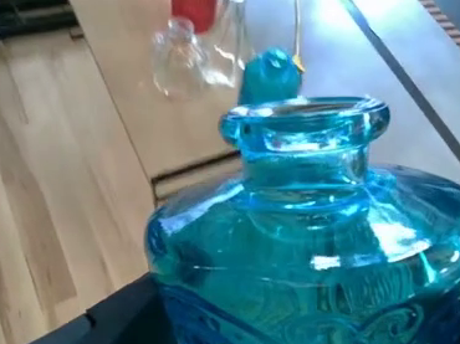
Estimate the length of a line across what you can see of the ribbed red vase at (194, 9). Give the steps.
True size ≈ 5.6 cm
Edge pixels: (172, 9), (215, 9)
Size in the image = 215 - 172 = 43 px
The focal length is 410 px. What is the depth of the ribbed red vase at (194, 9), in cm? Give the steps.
Depth = focal length × true size / size in the image = 410 × 5.6 / 43 = 53.4 cm
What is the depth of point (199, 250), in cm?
7.3
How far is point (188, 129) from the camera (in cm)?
47.0
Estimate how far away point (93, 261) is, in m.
0.527
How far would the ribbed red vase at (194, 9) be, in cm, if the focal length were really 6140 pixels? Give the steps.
Depth = focal length × true size / size in the image = 6140 × 5.6 / 43 = 799.6 cm
